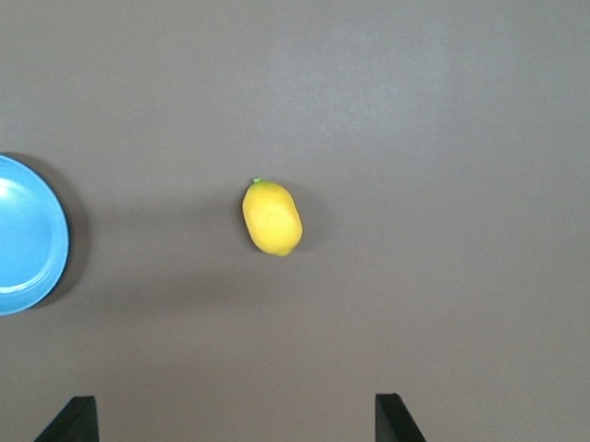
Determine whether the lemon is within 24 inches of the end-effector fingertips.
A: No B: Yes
B
